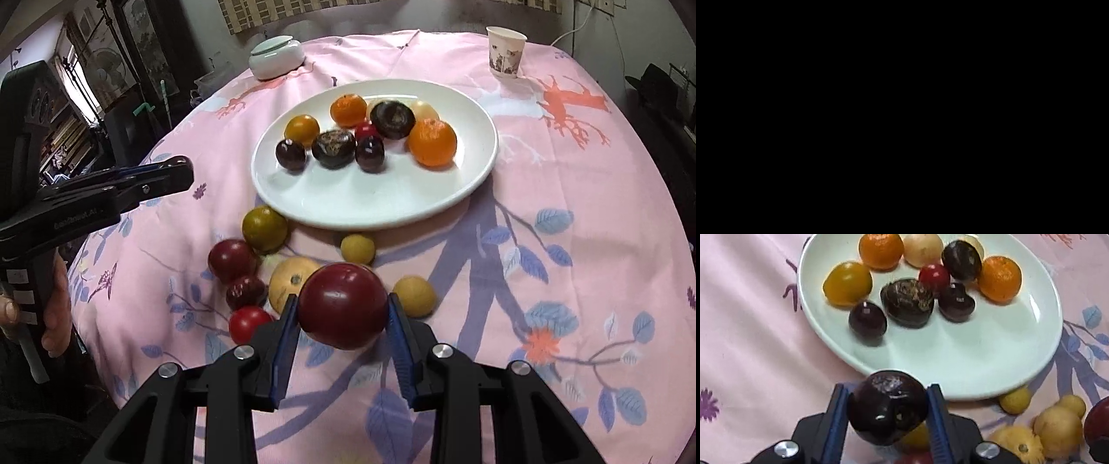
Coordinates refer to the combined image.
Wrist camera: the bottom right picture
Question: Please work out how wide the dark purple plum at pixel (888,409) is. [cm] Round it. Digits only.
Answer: 3

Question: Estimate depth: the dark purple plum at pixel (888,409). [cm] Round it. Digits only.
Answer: 11

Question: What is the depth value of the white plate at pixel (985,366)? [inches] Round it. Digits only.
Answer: 10

